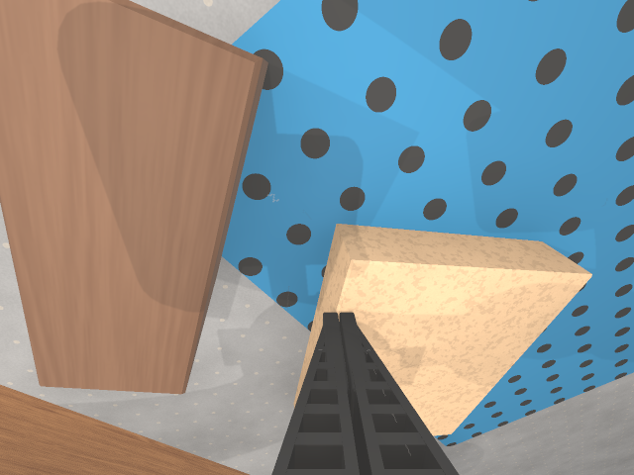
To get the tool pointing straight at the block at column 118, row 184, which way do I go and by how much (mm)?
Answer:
40 mm left; 60 mm up
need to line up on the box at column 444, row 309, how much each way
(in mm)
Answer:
44 mm right; 4 mm up
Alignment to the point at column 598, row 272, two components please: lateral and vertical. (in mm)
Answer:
152 mm right; 0 mm up
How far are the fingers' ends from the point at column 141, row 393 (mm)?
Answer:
137 mm
